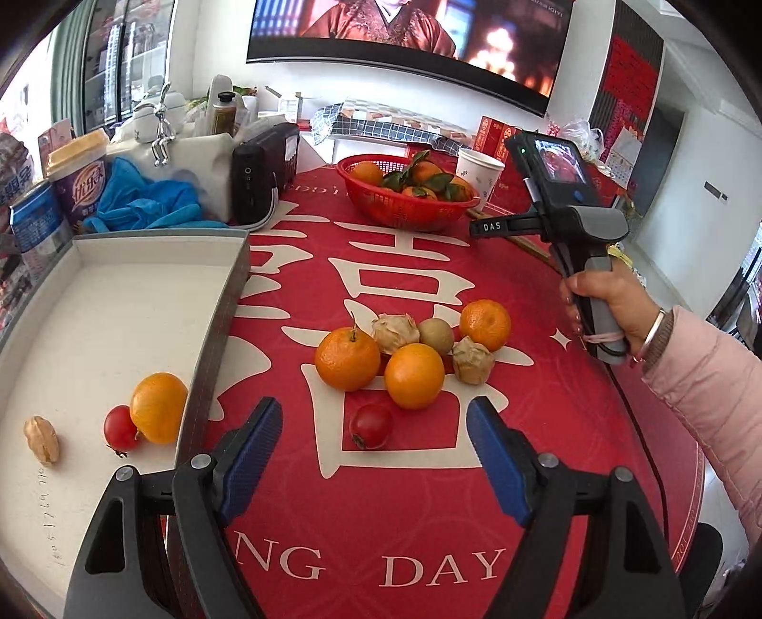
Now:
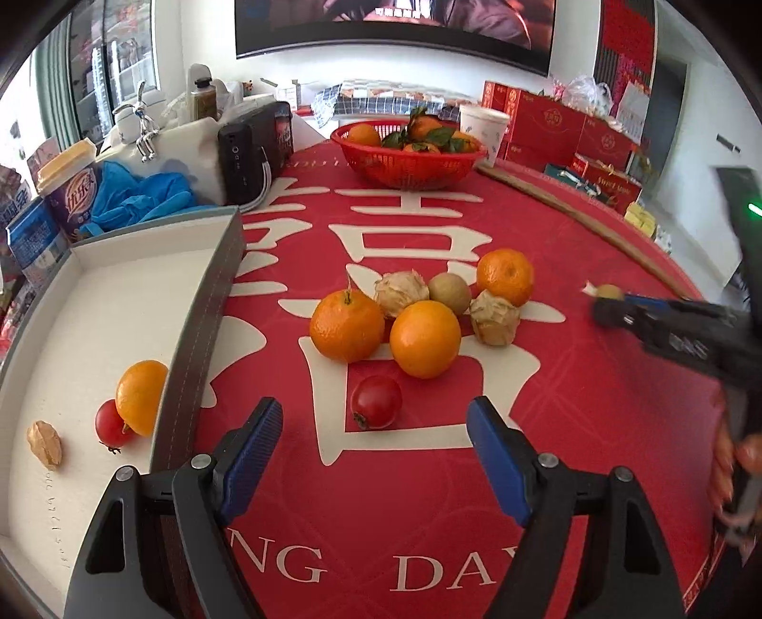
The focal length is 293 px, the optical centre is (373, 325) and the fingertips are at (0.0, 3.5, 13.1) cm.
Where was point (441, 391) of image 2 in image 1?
[425, 421]
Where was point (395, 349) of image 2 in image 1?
[389, 383]
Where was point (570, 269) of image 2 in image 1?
[542, 317]
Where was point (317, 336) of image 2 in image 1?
[323, 367]
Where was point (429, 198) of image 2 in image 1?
[421, 239]
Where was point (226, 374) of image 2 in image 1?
[233, 390]
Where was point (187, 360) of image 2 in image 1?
[203, 378]
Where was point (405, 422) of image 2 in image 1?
[394, 444]
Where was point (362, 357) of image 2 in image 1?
[359, 387]
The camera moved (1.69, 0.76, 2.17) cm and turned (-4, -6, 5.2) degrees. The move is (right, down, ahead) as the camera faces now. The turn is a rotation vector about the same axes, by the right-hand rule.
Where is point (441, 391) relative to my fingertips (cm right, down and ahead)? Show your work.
In image 1: (425, 421)
Lens distortion: small
Without the rotation = (425, 421) rotated by (4, 6, -5.2) degrees = (464, 394)
Parallax in x = 464 - 441 = 23 px
Pixels from centre = 464 - 373 = 91 px
Depth = (focal length * move right - pixels from centre * move ahead) / parallax = (293 * 1.69 - 91 * 2.17) / 23 = (495.17 - 197.47) / 23 = 297.7 / 23 = 12.9 cm
Right of the camera = (x - centre x) * depth / focal length = (441 - 373) * 12.9 / 293 = 3.0 cm
Down from the camera = (y - centre y) * depth / focal length = (391 - 325) * 12.9 / 293 = 2.9 cm
From the fingertips = (right, down, depth) - fingertips = (3.0, 2.9, 12.9) - (0.0, 3.5, 13.1) = (3.0, -0.6, -0.2) cm
Between the fingers? maybe
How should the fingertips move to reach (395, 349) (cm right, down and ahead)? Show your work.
In image 1: (389, 383)
Lens distortion: small
Without the rotation = (389, 383) rotated by (4, 6, -5.2) degrees = (424, 360)
Parallax in x = 424 - 395 = 29 px
Pixels from centre = 424 - 373 = 51 px
Depth = (focal length * move right - pixels from centre * move ahead) / parallax = (293 * 1.69 - 51 * 2.17) / 29 = (495.17 - 110.67) / 29 = 384.5 / 29 = 13.3 cm
Right of the camera = (x - centre x) * depth / focal length = (395 - 373) * 13.3 / 293 = 1.0 cm
Down from the camera = (y - centre y) * depth / focal length = (349 - 325) * 13.3 / 293 = 1.1 cm
From the fingertips = (right, down, depth) - fingertips = (1.0, 1.1, 13.3) - (0.0, 3.5, 13.1) = (1.0, -2.4, 0.2) cm
Between the fingers? no
